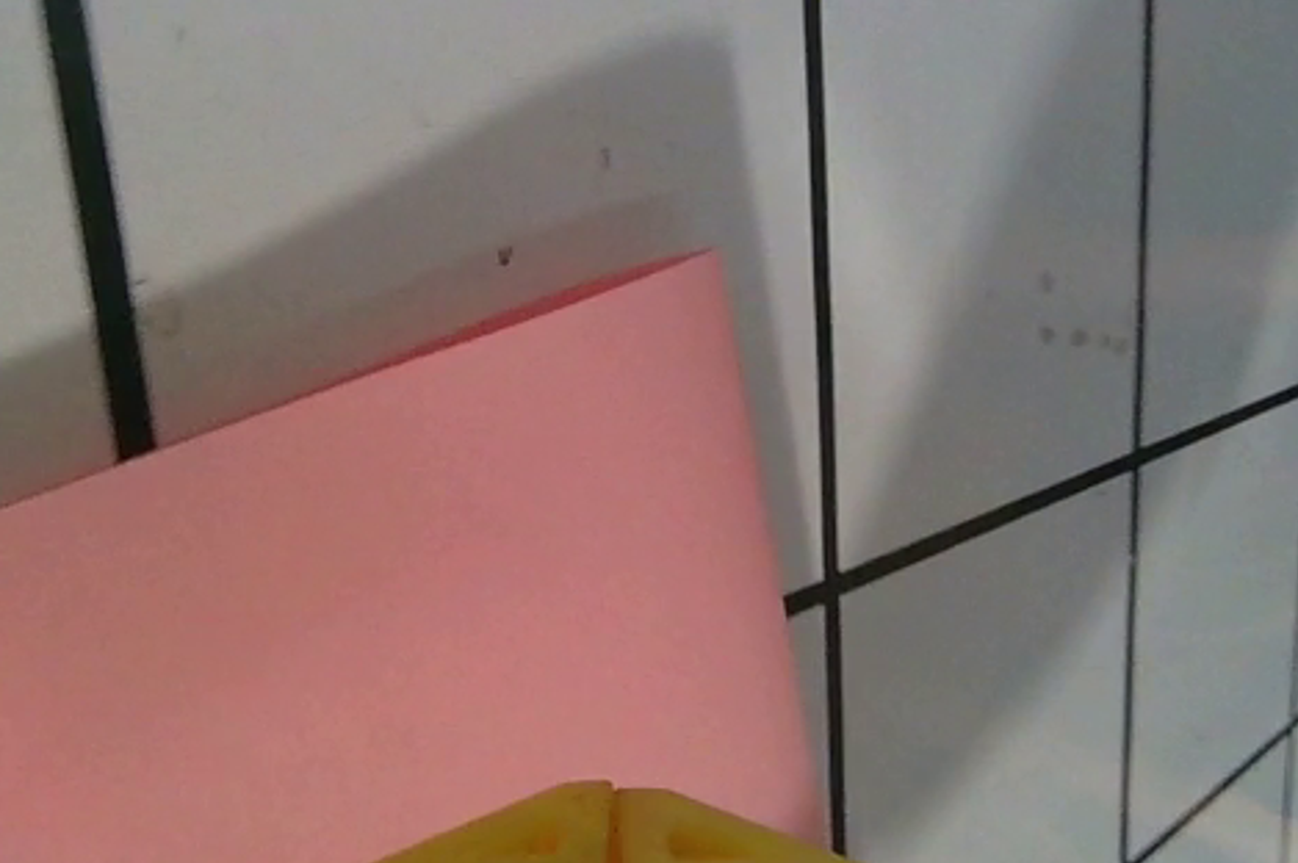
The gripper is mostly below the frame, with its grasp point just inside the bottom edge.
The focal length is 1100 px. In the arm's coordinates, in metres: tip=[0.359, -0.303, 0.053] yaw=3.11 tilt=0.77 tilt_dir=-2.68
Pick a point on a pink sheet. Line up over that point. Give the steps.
Pink sheet: pixel (455, 585)
Going straight down, the gripper lands at: (413, 727)
Error right in the picture ≈ 0.003 m
Error up in the picture ≈ 0.016 m
Picture right, in the arm's axes = (cos(yaw), sin(yaw)) = (cos(3.11), sin(3.11)) = (-1.000, 0.032)
Picture up, in the arm's axes = (-sin(yaw), cos(yaw)) = (-0.032, -1.000)
Move = error right * picture right + error up * picture up = 0.003 * (-1.000, 0.032) + 0.016 * (-0.032, -1.000) = (-0.004, -0.016) m
Target = tip + move = (0.359, -0.303) + (-0.004, -0.016) = (0.355, -0.319) m
Length of the move = sqrt((-0.004)^2 + (-0.016)^2) = 0.016 m
Lined up already (within 0.02 m)? 0.016 < 0.02, so yes
